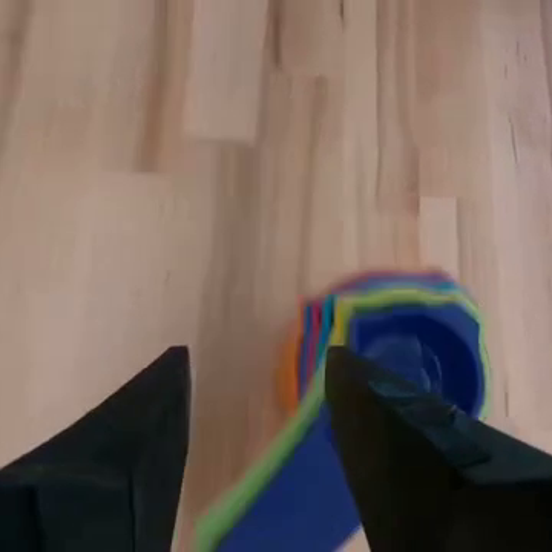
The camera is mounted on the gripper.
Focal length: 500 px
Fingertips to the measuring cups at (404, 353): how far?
Approx. 110 mm.
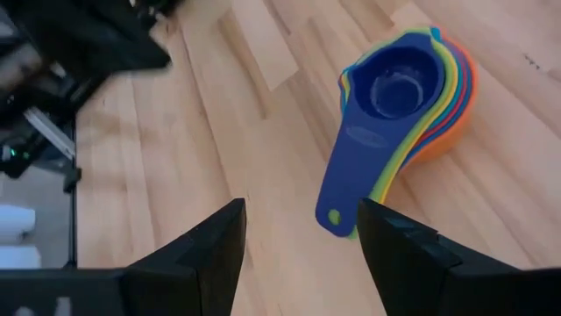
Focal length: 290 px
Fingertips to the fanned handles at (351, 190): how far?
Approx. 76 mm.
